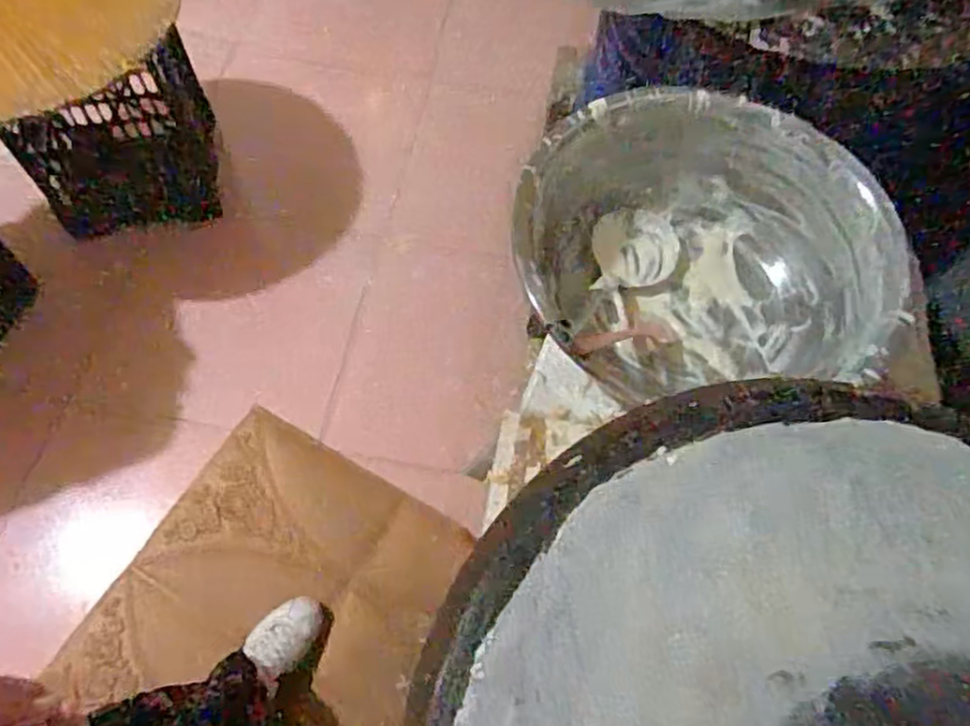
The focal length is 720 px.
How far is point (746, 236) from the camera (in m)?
0.773
